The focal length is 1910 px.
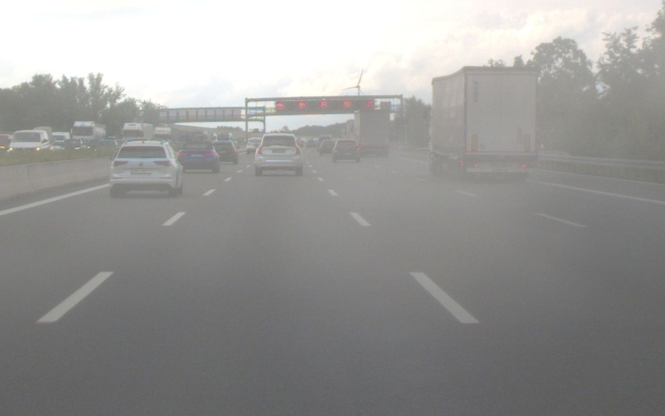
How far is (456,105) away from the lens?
6522 centimetres

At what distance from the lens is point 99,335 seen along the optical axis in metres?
14.9

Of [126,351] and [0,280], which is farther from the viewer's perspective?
[0,280]

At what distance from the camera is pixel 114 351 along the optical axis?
13843 millimetres

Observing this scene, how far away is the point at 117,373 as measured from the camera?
1242 centimetres

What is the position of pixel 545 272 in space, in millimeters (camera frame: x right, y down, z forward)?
(2445, 735, 22114)

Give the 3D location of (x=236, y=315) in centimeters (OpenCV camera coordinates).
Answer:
(-83, 93, 1659)

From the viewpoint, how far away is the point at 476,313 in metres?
17.1

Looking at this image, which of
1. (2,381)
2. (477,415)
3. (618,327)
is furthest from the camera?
(618,327)

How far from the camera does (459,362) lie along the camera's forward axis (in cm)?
1340

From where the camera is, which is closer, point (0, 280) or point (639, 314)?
point (639, 314)

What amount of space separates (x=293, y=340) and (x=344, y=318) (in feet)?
5.99

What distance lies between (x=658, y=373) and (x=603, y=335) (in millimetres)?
2288

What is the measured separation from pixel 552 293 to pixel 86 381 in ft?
26.7

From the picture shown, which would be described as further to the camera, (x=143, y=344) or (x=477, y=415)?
(x=143, y=344)

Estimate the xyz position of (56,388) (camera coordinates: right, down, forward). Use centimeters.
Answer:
(-169, 110, 1168)

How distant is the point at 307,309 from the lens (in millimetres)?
17031

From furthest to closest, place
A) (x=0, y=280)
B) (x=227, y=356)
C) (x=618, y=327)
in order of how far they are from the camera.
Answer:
(x=0, y=280)
(x=618, y=327)
(x=227, y=356)

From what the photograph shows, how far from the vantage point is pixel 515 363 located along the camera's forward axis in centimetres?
1330

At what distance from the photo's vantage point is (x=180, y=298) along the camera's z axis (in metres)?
18.3

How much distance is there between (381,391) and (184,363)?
1934mm

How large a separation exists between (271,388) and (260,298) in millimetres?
6302

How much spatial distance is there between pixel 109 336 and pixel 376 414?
4521 mm
